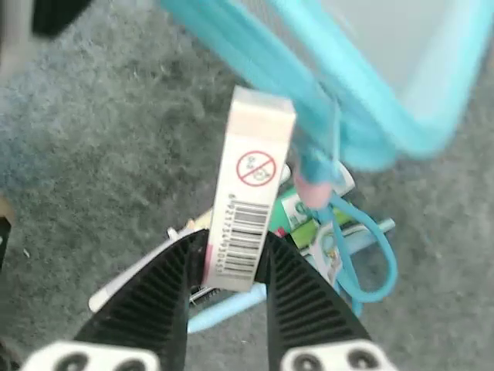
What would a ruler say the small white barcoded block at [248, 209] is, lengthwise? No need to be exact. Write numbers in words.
Sixty-seven millimetres
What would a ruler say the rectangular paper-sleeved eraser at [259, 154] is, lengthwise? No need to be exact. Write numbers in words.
Sixty-seven millimetres
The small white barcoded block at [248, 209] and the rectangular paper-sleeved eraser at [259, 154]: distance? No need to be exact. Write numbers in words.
Nineteen millimetres
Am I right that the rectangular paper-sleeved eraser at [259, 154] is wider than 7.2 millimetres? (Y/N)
Y
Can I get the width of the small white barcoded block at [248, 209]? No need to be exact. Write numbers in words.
Eighteen millimetres
